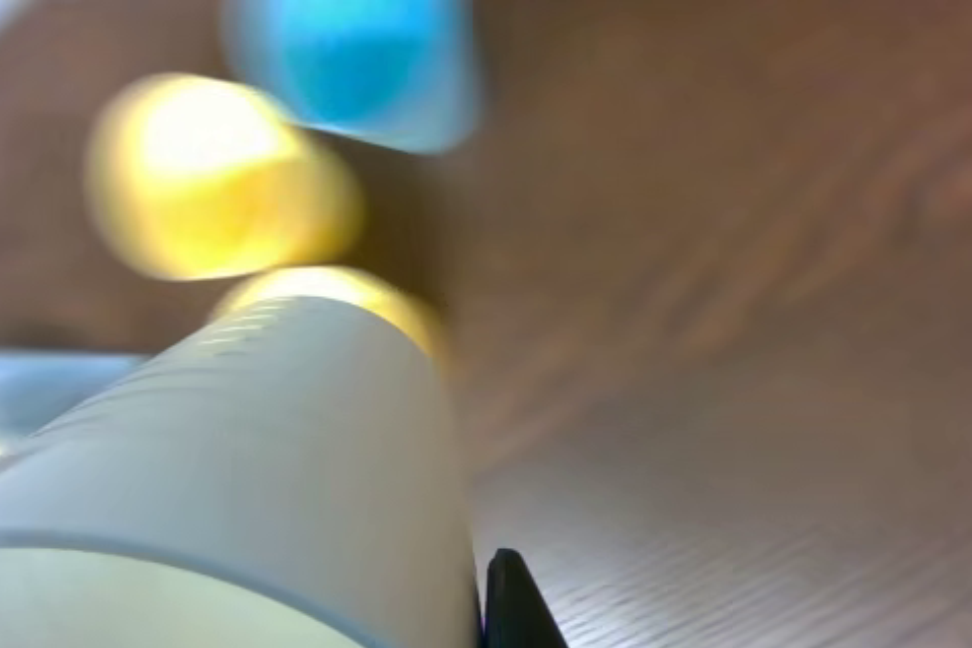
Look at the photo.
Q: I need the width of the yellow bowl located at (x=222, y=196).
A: 7.4 cm.
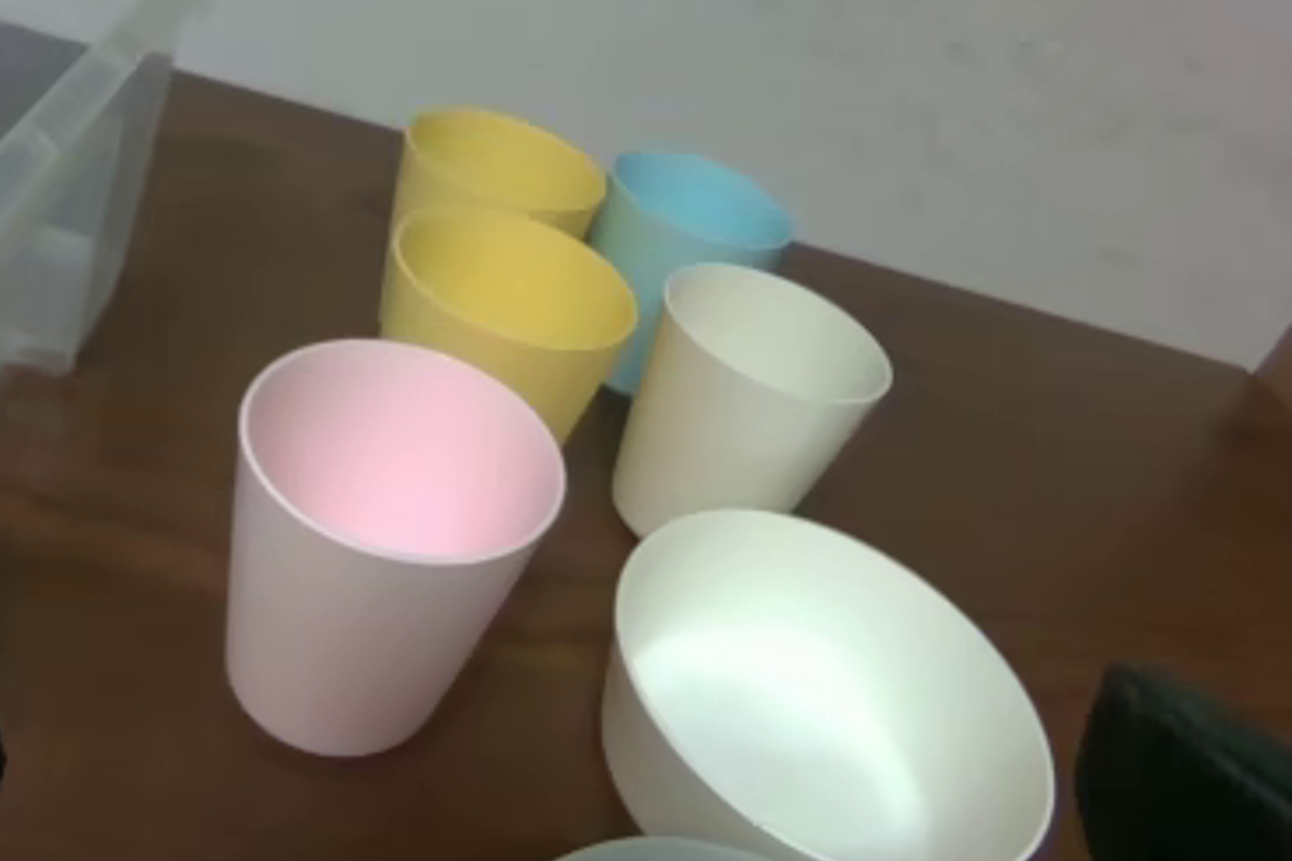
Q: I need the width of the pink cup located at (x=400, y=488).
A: 6.6 cm.
